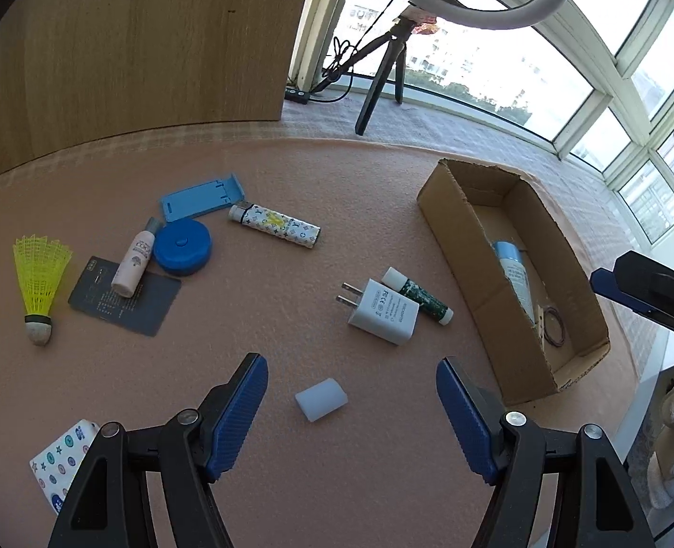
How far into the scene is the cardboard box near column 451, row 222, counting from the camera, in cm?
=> 27.7 cm
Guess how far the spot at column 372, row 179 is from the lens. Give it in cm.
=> 33.2 cm
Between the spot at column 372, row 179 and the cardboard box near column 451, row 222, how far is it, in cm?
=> 11.0 cm
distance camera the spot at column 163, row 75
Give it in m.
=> 0.245 m
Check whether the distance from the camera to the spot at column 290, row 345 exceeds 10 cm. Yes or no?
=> yes
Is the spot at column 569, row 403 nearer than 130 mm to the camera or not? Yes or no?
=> no
